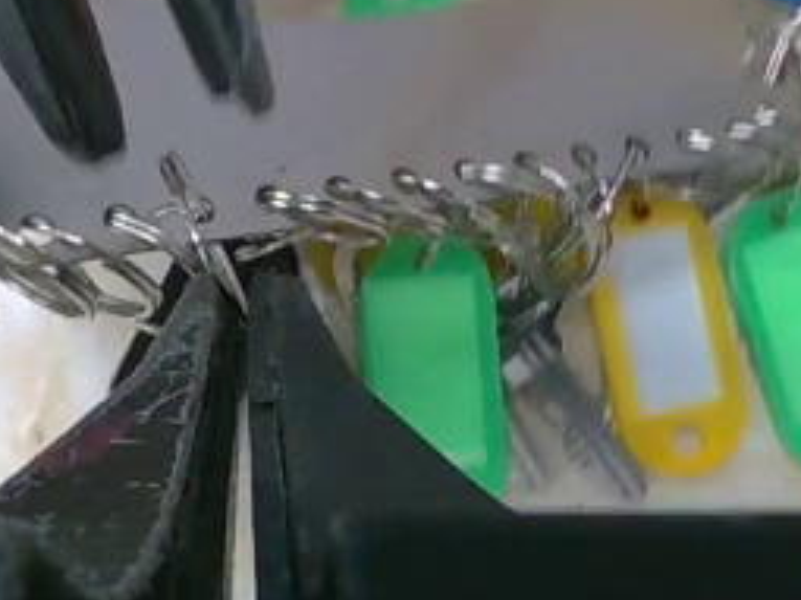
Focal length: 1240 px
Does the yellow tag seen at (667, 331) surpass 34 millimeters in width?
A) No
B) Yes
Answer: A
How long is the yellow tag seen at (667, 331) from one end to the other?
A) 11 millimeters
B) 22 millimeters
C) 5 millimeters
D) 46 millimeters
Answer: D
How far is the glossy green tag seen at (799, 290) away from the yellow tag seen at (667, 331)?
A) 23 millimeters
B) 7 millimeters
C) 13 millimeters
Answer: A
